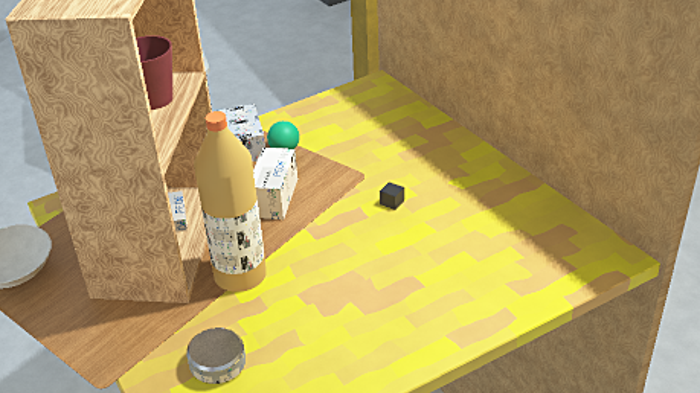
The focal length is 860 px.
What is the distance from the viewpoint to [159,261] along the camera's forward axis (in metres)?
1.317

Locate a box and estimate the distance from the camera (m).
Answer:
(275,182), 1.499 m

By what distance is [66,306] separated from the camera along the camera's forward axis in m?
1.370

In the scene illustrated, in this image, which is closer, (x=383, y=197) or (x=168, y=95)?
(x=168, y=95)

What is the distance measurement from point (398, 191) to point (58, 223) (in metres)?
0.625

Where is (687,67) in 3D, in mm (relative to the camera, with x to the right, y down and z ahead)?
(450, -174, 1228)

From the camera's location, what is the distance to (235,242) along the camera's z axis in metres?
1.323

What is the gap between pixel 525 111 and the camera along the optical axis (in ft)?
5.105

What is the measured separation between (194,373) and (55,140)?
0.394m

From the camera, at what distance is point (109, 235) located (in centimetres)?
129.2

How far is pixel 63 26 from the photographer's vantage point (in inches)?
42.05

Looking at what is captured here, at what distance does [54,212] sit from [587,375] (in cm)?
105.0

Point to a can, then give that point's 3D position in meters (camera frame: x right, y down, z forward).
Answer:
[215,355], at (-0.193, 0.231, 1.238)

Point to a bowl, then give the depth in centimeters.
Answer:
(8, 256), 146.5 centimeters

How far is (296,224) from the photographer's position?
4.974 ft

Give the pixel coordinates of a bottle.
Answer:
(229, 207)

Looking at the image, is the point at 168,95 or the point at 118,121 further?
the point at 168,95

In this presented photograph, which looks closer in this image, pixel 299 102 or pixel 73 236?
pixel 73 236

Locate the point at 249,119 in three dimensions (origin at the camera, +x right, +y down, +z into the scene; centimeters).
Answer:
(-19.7, -15.2, 168.1)

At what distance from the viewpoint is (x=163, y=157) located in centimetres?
124.2

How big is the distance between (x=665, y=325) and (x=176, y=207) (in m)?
1.512
